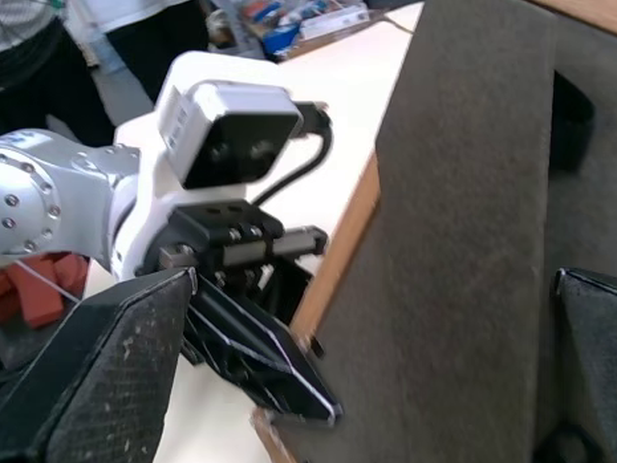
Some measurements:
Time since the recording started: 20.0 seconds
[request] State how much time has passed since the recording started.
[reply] 20.0 seconds
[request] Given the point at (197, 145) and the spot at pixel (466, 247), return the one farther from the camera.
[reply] the point at (197, 145)
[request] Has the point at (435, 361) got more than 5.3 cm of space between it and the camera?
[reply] yep
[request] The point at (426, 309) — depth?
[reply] around 12 cm
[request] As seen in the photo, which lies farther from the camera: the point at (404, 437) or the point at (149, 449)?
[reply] the point at (404, 437)
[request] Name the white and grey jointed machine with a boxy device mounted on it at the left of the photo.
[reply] A robot arm
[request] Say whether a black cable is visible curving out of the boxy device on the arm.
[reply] Yes, it is.
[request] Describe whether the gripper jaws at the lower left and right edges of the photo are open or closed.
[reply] The gripper jaws are open.
